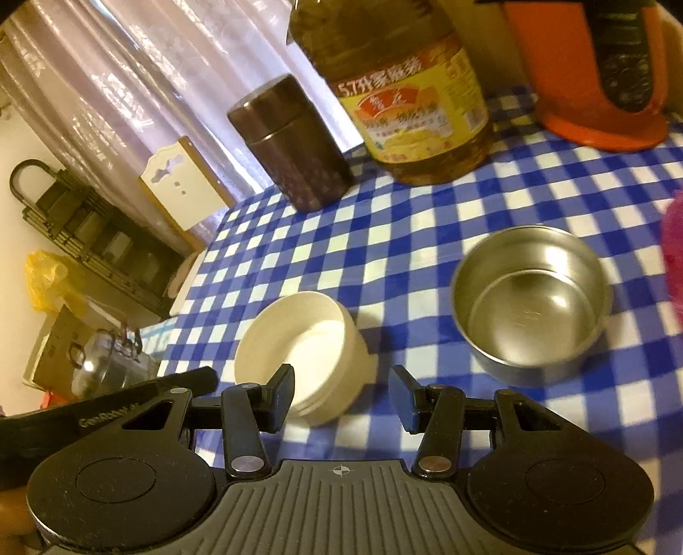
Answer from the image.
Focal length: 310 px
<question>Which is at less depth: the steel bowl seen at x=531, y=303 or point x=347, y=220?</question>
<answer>The steel bowl seen at x=531, y=303.</answer>
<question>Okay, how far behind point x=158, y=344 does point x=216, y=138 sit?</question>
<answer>~27 cm.</answer>
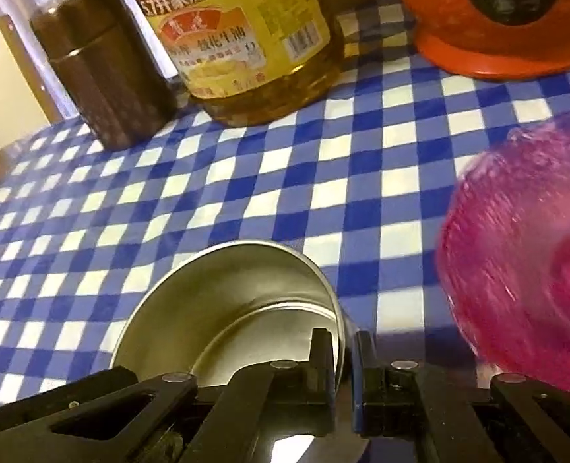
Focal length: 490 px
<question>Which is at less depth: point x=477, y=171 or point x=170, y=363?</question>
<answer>Point x=170, y=363.</answer>
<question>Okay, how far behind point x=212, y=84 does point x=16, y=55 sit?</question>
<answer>~78 cm.</answer>
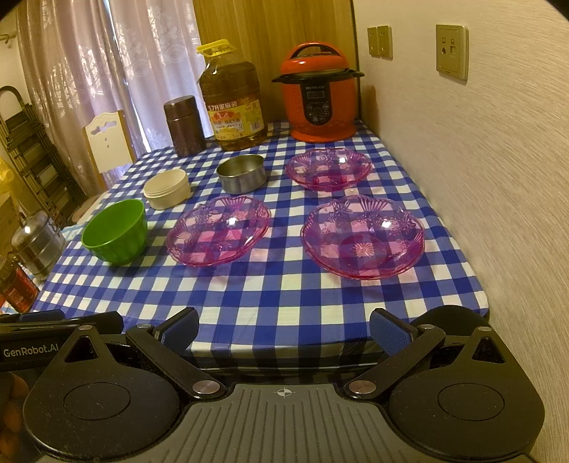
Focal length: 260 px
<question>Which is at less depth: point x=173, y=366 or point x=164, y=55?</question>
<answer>Point x=173, y=366.</answer>
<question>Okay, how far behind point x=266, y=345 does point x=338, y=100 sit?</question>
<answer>~32 cm.</answer>
